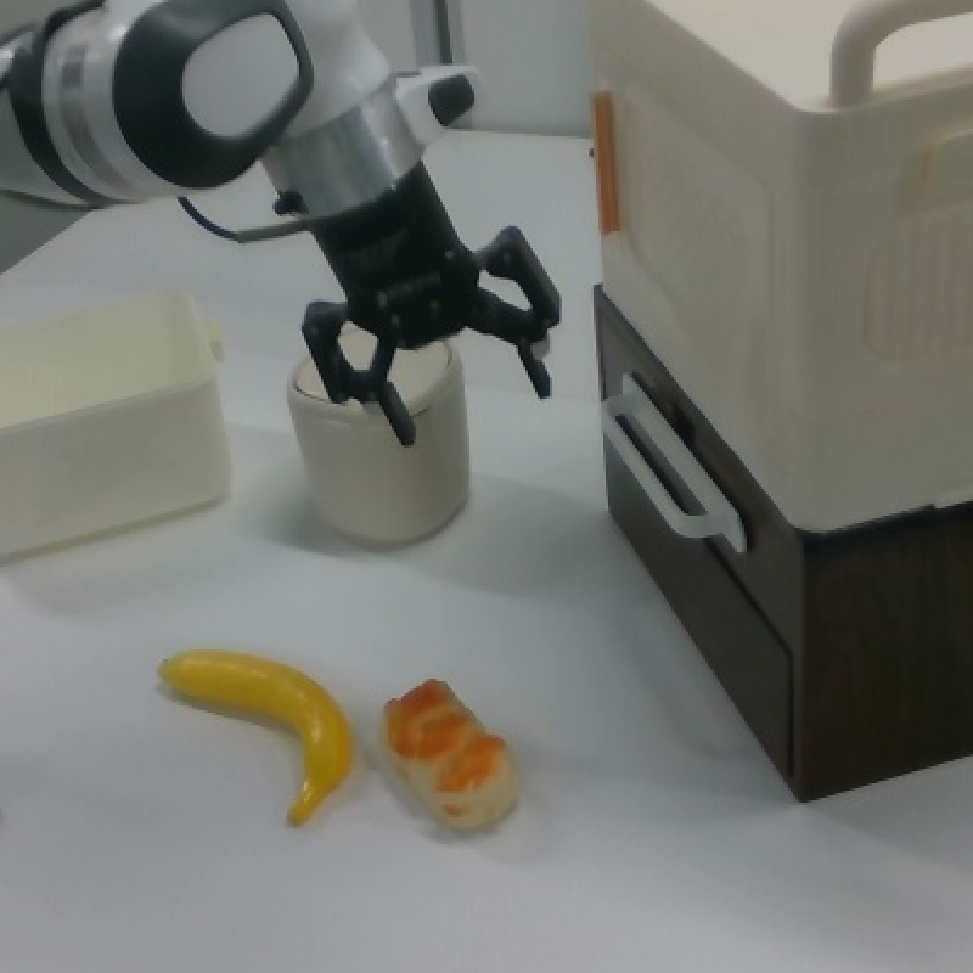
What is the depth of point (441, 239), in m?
0.826
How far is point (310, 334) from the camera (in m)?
0.875
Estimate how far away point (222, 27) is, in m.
0.692
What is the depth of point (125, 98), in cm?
68.4
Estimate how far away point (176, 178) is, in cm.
70.9
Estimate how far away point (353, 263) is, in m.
0.821
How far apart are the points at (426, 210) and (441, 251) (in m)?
0.025
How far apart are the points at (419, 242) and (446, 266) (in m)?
0.032
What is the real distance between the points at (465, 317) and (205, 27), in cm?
24.0
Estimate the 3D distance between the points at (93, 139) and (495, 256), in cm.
24.5
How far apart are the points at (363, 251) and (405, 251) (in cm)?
2.3
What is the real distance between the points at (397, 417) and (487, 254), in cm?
12.2
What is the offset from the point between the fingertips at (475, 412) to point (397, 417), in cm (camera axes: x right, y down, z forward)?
-4.8, 0.3, -0.5
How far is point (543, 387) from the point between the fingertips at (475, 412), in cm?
5.0
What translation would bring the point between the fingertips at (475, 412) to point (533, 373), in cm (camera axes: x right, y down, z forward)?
3.3, -2.2, -3.2
